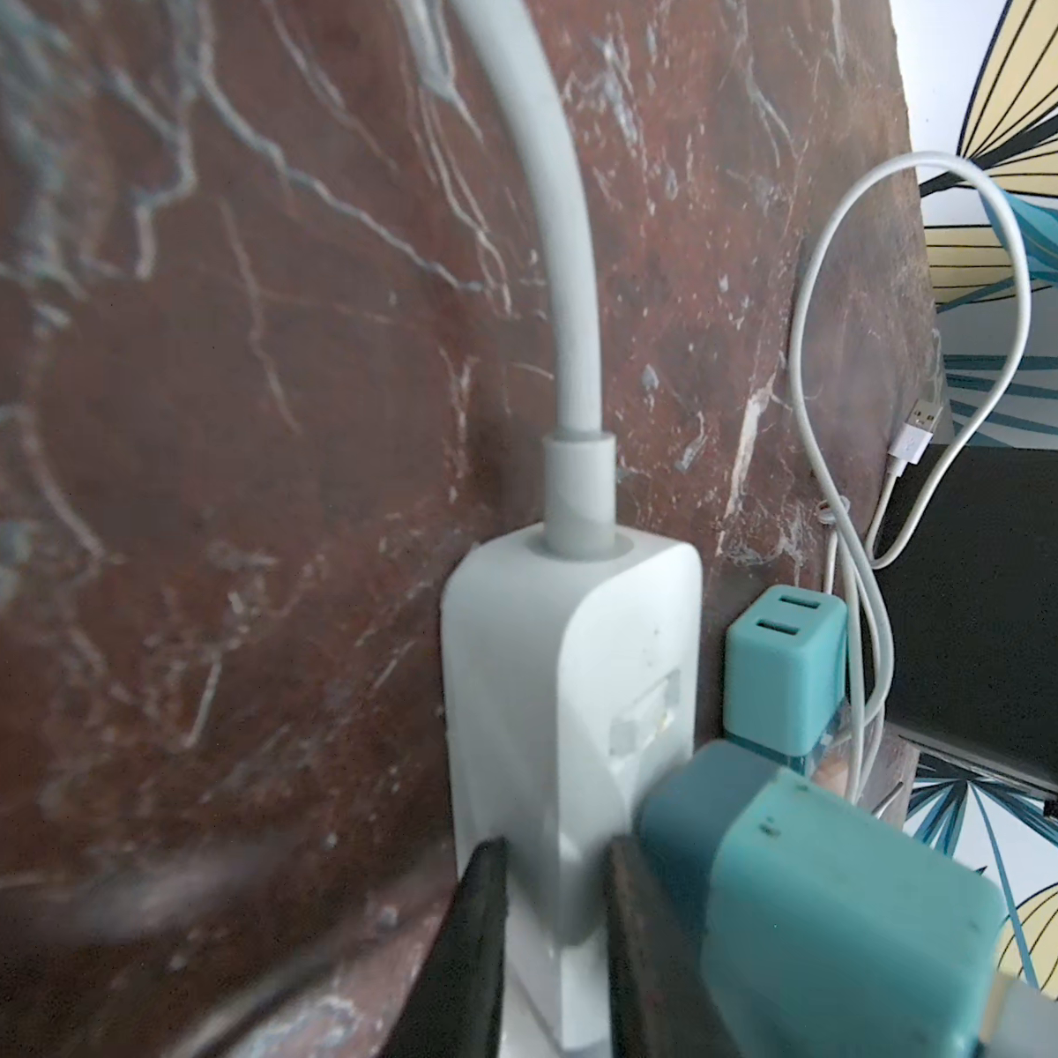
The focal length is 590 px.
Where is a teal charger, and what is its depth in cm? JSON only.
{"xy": [786, 641], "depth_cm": 16.9}
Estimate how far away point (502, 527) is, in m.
0.101
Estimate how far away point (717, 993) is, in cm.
8.6
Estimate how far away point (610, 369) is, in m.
0.116
